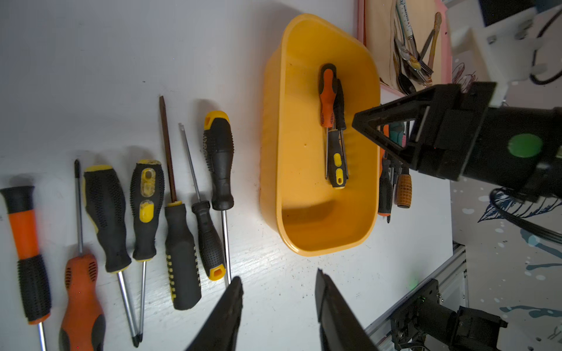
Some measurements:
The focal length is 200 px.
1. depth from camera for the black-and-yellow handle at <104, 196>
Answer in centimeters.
From where the picture was taken, the black-and-yellow handle at <104, 196> is about 15.1 centimeters away.
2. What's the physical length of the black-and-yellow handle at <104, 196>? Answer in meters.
The overall length of the black-and-yellow handle at <104, 196> works out to 0.082 meters.
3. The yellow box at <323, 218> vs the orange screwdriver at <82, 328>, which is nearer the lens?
Of the yellow box at <323, 218> and the orange screwdriver at <82, 328>, the shallower in depth is the orange screwdriver.
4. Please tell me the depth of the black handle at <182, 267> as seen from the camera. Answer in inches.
The black handle at <182, 267> sits 7.0 inches from the camera.
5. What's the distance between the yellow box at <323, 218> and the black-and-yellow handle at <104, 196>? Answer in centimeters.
The segment joining the yellow box at <323, 218> and the black-and-yellow handle at <104, 196> has a length of 25.2 centimeters.
